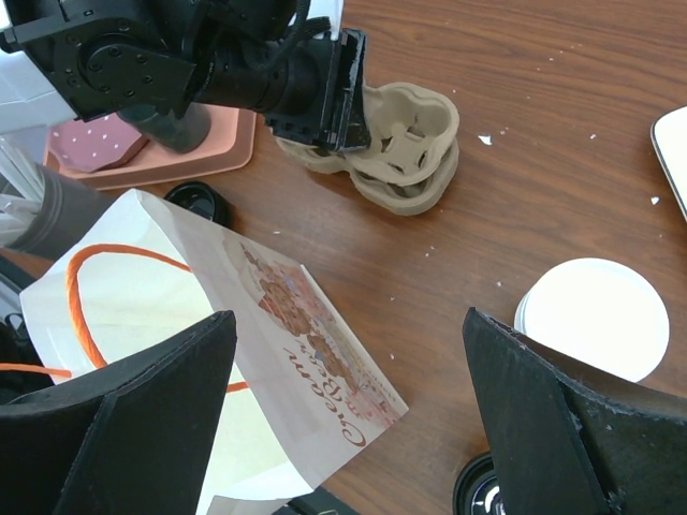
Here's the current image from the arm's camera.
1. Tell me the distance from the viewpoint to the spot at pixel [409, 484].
43.8cm
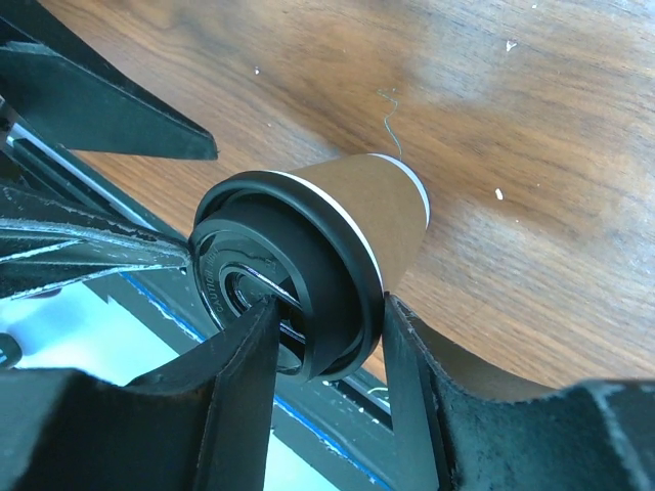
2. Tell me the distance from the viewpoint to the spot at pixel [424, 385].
7.5cm
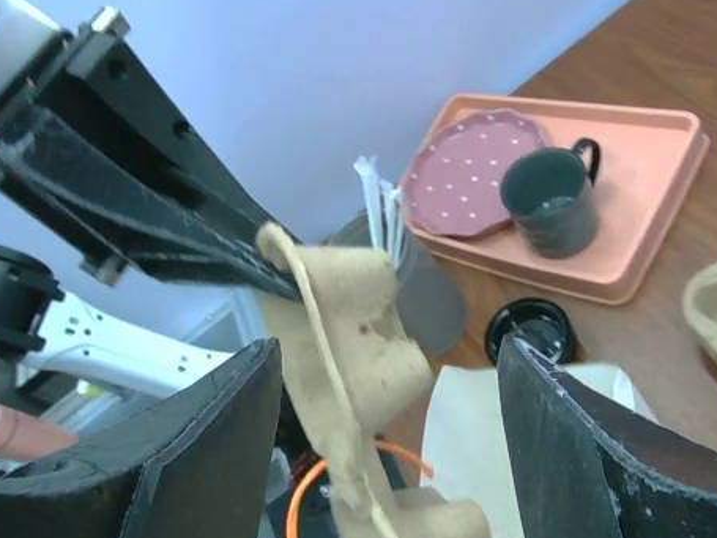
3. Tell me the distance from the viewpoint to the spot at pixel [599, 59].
81.4cm
